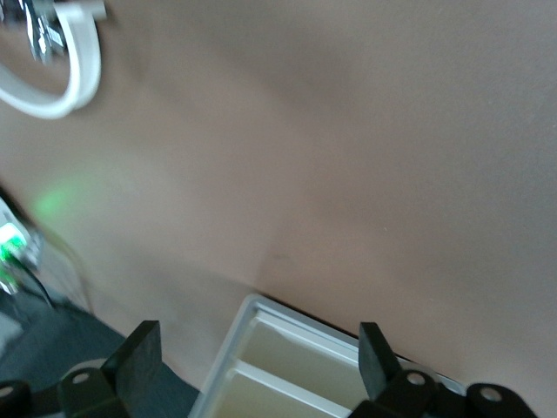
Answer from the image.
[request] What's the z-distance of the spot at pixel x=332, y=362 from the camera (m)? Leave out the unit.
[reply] 0.415
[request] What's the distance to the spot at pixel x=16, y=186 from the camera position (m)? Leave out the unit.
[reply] 0.468
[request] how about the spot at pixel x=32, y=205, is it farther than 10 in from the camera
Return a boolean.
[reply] True
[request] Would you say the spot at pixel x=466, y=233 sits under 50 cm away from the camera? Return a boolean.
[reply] True
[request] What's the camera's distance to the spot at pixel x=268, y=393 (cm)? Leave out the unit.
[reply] 36.0
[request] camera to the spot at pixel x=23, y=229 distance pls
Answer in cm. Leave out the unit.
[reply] 51.0
